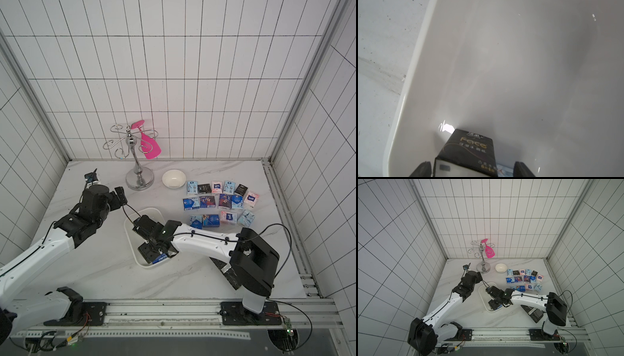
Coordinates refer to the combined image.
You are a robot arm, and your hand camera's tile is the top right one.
What's the approach distance from the fingertips to the black packet at column 468, row 153? Use a full sentence.
=> Projected onto the approach axis, the distance from the fingertips to the black packet at column 468, row 153 comes to 14 millimeters.
Could you tell me how far to the left or right the black packet at column 468, row 153 is from the fingers? Use a full sentence.
=> Lining my fingers up with the black packet at column 468, row 153 takes a sideways move of 4 millimeters to the left.
